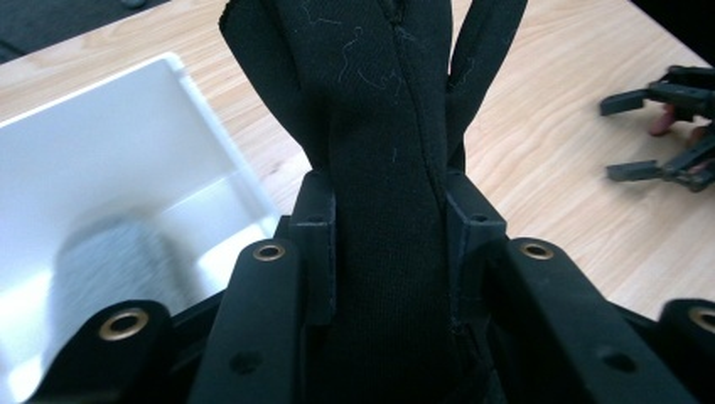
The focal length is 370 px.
Prompt: Checking: how far is the point at (247,42) from the bin @ (100,133)? Tell me briefly.
Response: 17.1 centimeters or so.

Prompt: Note to self: check how much farther the bin @ (100,133) is from the camera than the point at (466,290). Tell me briefly.
Response: 13.0 centimeters behind.

Prompt: what is distance of the glove @ (388,169) to the camera
Tell me briefly.
Response: 9.3 centimeters from the camera.

